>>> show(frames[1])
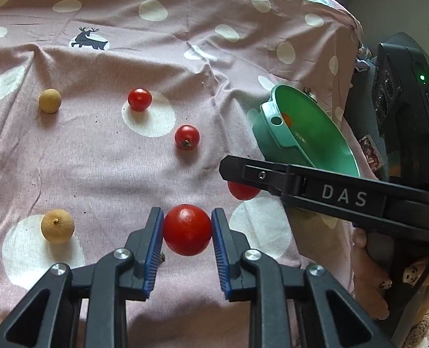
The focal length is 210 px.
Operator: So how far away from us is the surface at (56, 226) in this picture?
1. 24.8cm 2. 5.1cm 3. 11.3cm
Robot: 3.
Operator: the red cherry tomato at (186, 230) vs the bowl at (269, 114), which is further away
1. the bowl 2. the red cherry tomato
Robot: 1.
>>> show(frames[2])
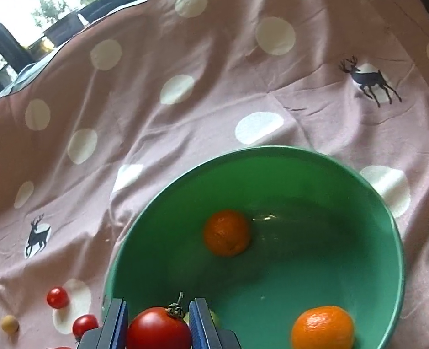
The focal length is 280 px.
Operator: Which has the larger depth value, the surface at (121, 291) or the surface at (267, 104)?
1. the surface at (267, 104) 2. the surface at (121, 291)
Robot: 1.
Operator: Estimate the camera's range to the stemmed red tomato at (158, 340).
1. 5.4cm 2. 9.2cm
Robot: 2.
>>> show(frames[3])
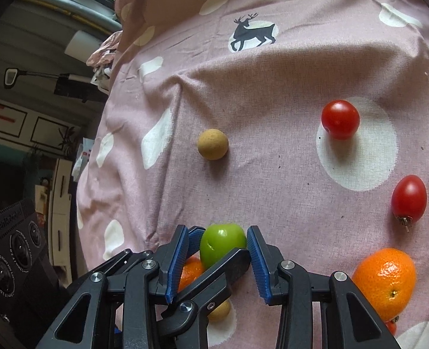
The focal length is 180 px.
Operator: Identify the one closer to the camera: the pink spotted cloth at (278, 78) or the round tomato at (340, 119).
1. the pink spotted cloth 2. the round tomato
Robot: 2.
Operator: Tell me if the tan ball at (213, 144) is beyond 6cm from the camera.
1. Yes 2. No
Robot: 1.
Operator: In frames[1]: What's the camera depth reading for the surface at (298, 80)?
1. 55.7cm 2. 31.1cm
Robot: 1.
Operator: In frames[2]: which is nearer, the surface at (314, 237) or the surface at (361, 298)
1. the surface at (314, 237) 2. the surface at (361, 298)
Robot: 2.
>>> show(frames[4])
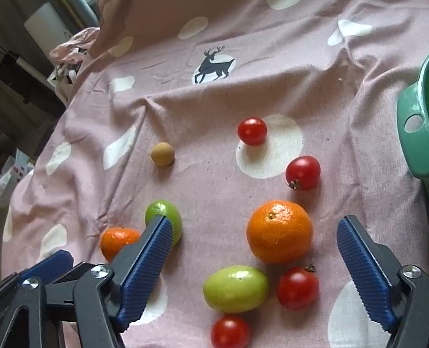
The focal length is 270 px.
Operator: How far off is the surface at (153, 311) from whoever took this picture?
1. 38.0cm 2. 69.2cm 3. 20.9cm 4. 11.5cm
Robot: 3.
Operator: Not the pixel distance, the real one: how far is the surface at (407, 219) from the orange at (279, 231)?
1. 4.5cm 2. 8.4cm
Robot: 2.
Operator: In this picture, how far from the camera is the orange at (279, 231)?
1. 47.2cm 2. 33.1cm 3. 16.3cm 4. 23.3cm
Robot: 3.
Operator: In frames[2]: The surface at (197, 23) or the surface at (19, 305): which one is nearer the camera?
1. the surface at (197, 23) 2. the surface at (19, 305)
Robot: 2.
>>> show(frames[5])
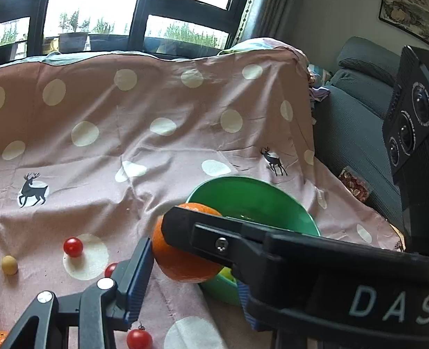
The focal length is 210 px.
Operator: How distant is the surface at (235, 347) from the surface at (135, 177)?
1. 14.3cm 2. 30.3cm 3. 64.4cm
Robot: 2.
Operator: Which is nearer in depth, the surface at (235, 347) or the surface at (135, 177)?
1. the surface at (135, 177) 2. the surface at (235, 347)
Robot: 2.
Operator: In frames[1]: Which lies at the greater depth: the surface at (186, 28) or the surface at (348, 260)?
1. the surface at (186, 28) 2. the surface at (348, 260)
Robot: 1.
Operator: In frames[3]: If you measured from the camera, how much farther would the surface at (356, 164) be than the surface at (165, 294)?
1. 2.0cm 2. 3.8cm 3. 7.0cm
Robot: 2.
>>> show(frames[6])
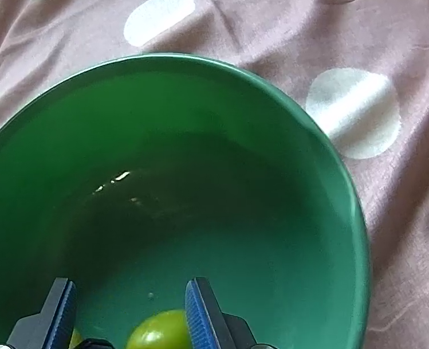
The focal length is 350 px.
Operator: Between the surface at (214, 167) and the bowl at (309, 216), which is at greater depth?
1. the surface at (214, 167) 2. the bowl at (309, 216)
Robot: 1.
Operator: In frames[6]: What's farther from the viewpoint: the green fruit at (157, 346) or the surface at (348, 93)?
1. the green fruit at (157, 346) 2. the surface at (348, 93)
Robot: 2.
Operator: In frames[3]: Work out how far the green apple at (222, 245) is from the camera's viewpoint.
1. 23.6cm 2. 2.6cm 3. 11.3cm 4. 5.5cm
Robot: 3.
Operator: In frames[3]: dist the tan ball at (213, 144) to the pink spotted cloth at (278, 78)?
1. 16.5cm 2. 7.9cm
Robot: 2.
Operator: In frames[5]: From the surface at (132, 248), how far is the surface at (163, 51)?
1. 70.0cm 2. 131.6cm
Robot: 2.
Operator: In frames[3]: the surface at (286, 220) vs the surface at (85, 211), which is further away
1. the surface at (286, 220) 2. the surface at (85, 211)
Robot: 2.
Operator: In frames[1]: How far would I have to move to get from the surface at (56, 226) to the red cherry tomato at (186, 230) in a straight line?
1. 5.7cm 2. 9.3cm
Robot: 2.
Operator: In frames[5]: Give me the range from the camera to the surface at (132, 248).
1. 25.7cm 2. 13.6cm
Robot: 1.
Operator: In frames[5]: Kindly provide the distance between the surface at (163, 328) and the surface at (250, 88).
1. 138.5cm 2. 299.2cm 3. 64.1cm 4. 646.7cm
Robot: 3.
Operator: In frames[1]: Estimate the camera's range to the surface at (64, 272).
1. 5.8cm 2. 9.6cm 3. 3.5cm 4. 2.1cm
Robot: 1.
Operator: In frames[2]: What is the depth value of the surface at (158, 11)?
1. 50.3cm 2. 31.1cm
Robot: 1.
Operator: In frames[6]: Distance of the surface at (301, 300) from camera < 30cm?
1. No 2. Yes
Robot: 2.
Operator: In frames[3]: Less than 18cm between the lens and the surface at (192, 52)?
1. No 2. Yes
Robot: 1.
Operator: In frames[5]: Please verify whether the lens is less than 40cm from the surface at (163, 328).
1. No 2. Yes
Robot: 2.
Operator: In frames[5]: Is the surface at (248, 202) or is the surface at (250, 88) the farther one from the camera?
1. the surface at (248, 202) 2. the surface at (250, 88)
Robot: 2.
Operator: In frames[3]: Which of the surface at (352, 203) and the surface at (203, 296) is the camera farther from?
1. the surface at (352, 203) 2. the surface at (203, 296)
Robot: 1.
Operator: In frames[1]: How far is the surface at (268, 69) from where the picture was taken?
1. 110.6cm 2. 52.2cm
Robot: 2.
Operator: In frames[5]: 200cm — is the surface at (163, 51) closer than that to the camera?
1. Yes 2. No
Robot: 1.
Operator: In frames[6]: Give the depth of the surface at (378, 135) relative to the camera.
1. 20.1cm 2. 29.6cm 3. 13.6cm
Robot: 1.
